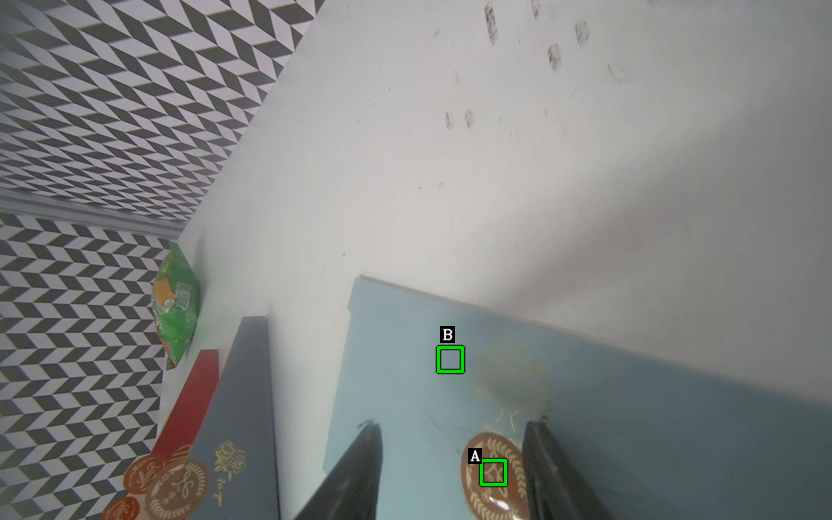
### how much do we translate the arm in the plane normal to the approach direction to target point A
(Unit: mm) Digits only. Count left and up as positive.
-18, -11

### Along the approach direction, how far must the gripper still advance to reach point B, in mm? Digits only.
28

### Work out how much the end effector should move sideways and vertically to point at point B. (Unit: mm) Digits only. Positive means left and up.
-5, +5

